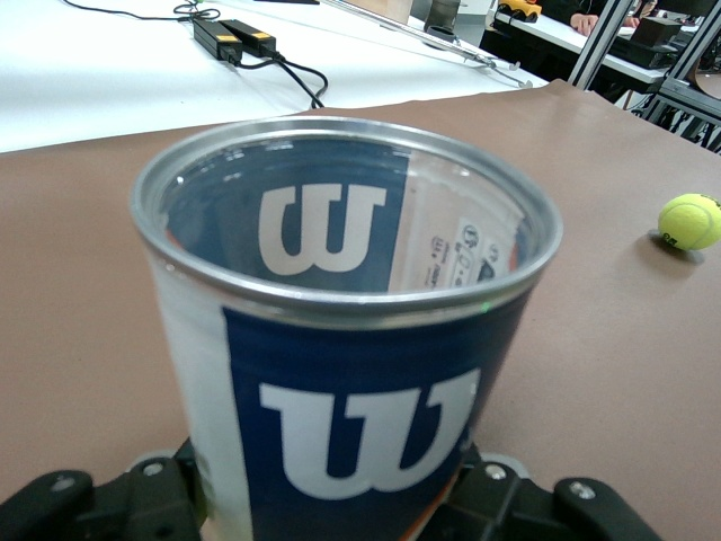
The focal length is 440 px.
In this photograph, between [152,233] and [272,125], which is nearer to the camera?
[152,233]

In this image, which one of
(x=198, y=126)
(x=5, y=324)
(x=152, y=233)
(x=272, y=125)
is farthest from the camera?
(x=198, y=126)

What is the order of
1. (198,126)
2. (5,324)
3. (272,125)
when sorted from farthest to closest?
(198,126) → (5,324) → (272,125)

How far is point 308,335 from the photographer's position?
7.3 cm

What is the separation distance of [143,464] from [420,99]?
2.490 feet

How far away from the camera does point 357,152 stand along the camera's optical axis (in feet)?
0.461

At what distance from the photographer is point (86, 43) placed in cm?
64.6

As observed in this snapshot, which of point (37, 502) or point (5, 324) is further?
point (5, 324)

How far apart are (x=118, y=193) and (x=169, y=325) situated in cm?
36.4

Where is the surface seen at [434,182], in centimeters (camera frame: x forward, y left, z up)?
(13.6, -2.2, 2.9)

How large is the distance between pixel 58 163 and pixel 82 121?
106 mm

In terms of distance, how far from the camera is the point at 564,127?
2.625 ft

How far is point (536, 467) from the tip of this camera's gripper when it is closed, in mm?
174

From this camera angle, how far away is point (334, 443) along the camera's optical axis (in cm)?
8.6

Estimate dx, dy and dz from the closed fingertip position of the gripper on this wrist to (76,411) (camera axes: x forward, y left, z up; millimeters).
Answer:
(78, 151, -14)

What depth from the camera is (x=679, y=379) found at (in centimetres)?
36.2

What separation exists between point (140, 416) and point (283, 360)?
0.217 meters

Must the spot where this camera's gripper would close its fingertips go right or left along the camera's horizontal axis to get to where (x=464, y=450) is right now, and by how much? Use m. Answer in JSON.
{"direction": "right", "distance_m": 0.036}

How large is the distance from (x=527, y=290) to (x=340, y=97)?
2.211 feet

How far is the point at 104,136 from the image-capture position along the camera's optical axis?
0.467 m

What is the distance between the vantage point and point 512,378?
1.072ft

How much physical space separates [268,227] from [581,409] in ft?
0.928

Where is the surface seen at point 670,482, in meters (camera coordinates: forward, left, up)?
(0.287, -0.203, -0.138)

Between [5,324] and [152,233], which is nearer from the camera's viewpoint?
[152,233]

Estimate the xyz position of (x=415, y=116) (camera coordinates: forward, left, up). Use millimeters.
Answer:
(685, -80, 249)

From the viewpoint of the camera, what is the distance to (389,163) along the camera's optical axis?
14.0 centimetres

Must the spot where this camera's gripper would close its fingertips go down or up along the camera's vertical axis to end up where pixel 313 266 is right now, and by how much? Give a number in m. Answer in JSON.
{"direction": "up", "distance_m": 0.065}
